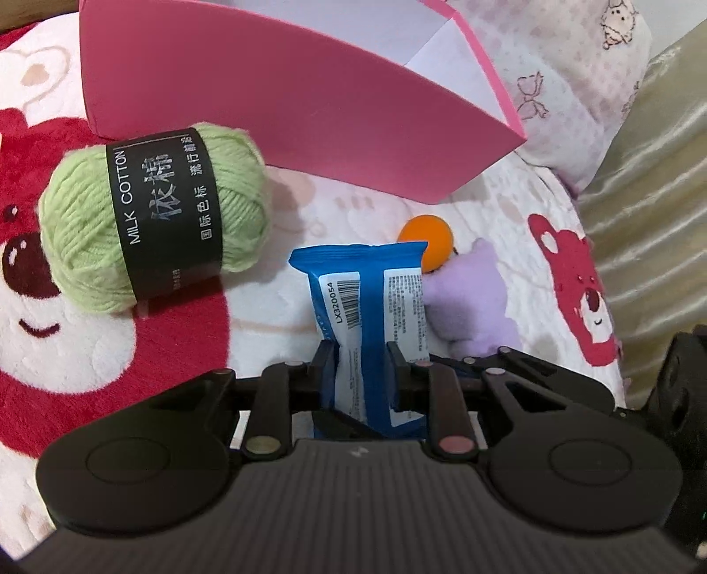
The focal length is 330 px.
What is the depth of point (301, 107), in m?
0.163
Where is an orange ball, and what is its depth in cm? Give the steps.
Pixel: (433, 230)
Opposite edges: (411, 219), (446, 261)
Size in the image = √((446 − 411)² + (261 − 219)²) = 55 px
Real size ≈ 3.8 cm
Depth = focal length × real size / size in the image = 330 × 3.8 / 55 = 22.8 cm
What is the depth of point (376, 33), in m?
0.292
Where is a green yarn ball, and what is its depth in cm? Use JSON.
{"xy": [77, 218], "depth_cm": 8.3}
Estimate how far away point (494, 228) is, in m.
0.311
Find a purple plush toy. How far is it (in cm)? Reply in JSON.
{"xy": [465, 296], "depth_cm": 21.4}
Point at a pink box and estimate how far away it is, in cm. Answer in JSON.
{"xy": [389, 96], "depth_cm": 16.0}
